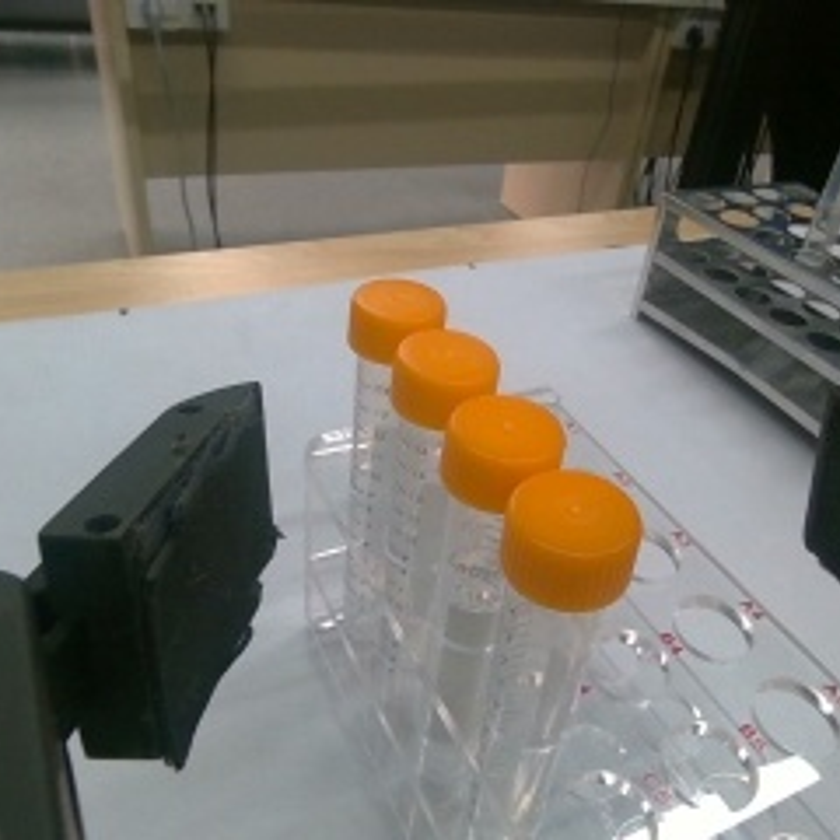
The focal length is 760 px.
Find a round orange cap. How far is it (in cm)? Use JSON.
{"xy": [397, 306], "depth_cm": 16.2}
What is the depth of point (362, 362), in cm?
16.6
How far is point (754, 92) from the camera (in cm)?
144.5
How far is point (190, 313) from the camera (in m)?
0.39
